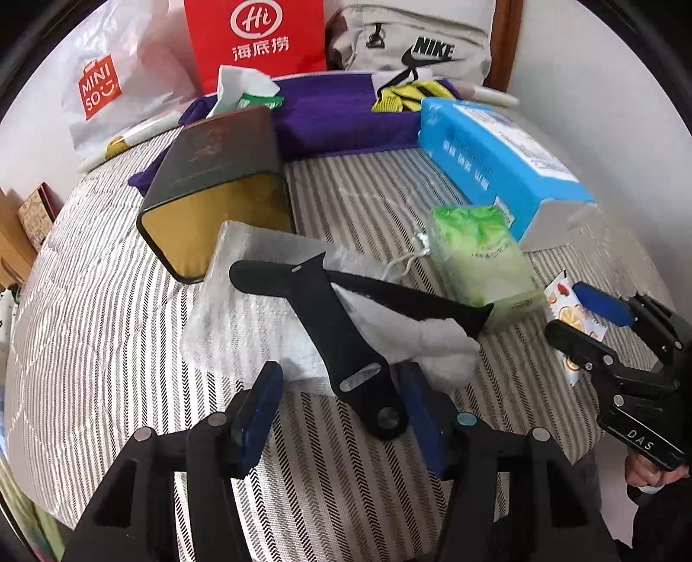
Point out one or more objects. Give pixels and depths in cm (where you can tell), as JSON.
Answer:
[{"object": "white gauze drawstring pouch", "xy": [241, 302], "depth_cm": 13.3}, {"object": "striped grey bed cover", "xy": [86, 310]}]

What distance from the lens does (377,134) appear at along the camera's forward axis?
0.208 m

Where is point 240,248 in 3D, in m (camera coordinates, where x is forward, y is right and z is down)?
(0.125, -0.051, -0.026)

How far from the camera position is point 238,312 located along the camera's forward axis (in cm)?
13.2

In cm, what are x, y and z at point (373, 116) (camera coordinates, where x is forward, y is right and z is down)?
(19.4, 2.9, -16.3)

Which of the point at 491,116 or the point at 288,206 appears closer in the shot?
the point at 288,206

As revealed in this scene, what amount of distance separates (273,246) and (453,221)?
3.98 inches

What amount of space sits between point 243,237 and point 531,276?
159 mm

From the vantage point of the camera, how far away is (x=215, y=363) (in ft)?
0.404

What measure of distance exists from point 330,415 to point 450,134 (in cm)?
21.6

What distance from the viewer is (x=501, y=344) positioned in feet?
0.424

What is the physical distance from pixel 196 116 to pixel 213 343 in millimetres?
291

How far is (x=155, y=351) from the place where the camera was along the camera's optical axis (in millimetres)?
125

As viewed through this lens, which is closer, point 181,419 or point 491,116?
point 181,419

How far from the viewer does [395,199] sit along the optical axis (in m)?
0.186

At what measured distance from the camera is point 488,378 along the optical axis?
0.393 feet

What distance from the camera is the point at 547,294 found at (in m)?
0.145

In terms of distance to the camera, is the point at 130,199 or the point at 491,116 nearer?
the point at 491,116
